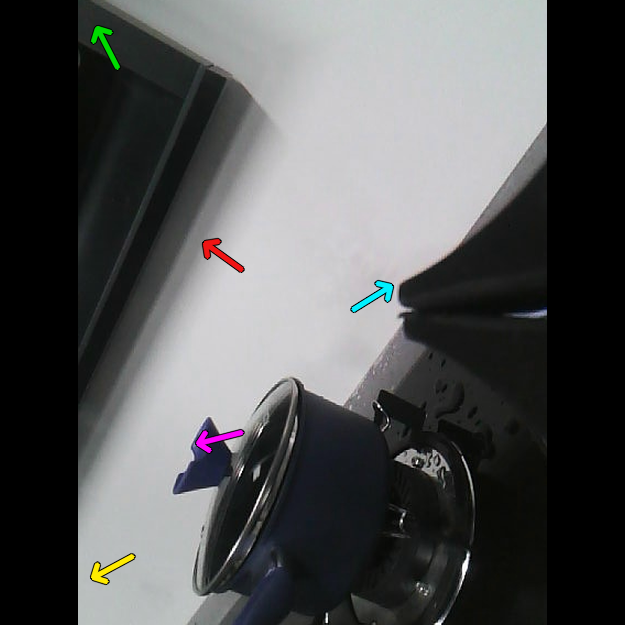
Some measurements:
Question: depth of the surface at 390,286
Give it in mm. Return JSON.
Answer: {"estimate_mm": 662}

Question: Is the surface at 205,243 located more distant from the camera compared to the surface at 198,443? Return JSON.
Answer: {"estimate": true}

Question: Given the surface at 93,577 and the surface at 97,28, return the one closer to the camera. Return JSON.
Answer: {"estimate": "surface at 97,28"}

